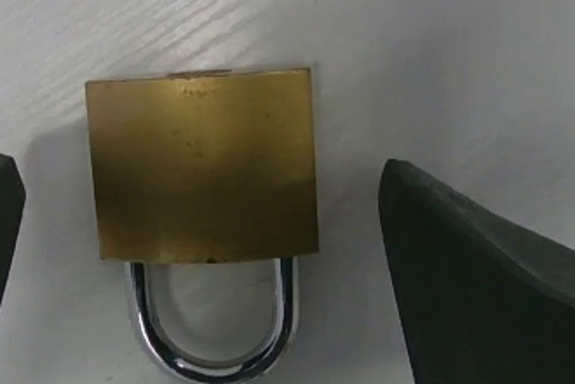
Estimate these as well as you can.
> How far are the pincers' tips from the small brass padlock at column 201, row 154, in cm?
0.7
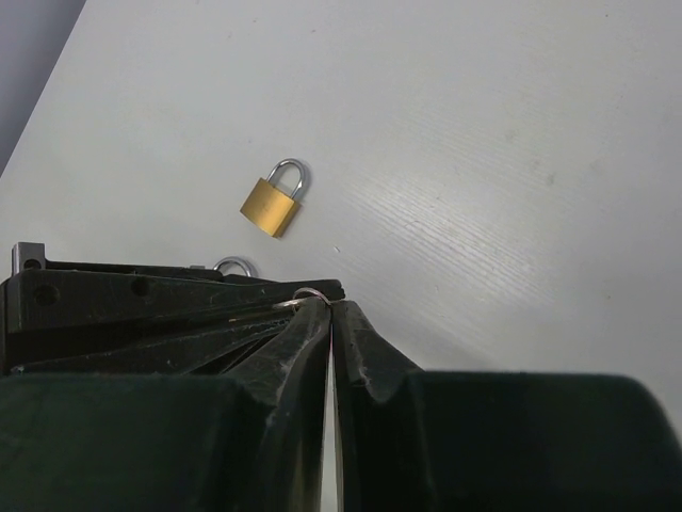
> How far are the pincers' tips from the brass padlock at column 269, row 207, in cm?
25.6
